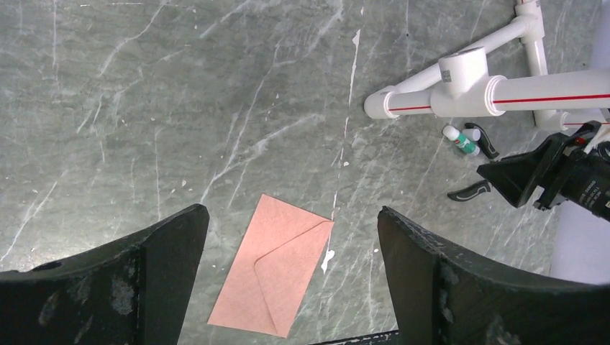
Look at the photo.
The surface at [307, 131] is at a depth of 39 cm.
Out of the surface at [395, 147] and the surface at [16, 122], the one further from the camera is the surface at [395, 147].
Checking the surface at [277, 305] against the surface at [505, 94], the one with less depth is the surface at [505, 94].
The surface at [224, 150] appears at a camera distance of 35 cm.
